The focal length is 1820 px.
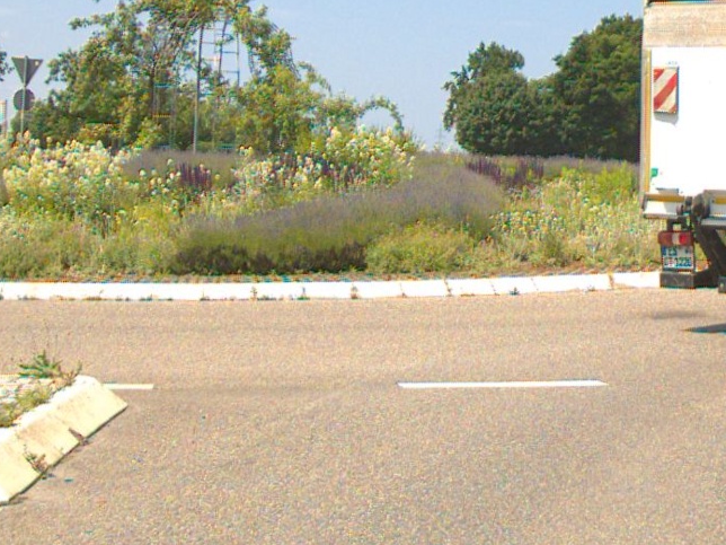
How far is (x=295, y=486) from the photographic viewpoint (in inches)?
335

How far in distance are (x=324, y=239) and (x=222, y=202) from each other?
2176 mm

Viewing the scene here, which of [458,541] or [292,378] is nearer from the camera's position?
[458,541]

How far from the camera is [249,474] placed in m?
9.01

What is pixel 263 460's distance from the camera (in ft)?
30.8

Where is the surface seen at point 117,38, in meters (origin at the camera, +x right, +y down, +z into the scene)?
(-3.90, -3.57, 29.50)

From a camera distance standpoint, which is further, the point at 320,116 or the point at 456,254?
the point at 320,116

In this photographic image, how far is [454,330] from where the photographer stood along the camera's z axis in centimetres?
1625

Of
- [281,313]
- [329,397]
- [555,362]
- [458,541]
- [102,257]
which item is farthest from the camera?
[102,257]

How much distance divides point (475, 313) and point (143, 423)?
7.43 m

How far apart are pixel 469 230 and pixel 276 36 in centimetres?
814

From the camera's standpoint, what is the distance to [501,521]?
788cm

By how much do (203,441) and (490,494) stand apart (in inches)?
81.8

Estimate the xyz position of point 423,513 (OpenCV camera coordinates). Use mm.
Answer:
(268, 1003, 8035)

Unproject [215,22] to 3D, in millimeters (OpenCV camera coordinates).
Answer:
(-2314, -3762, 28941)

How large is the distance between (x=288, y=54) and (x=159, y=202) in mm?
7014

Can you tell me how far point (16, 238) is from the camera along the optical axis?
21.0 meters

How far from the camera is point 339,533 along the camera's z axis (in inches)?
299

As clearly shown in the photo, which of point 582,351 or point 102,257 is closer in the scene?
point 582,351

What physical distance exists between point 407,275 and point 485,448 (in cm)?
1004

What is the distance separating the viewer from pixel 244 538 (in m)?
7.49

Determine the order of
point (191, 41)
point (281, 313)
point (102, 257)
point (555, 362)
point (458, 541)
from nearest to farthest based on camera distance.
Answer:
point (458, 541)
point (555, 362)
point (281, 313)
point (102, 257)
point (191, 41)

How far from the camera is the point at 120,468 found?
30.0 ft
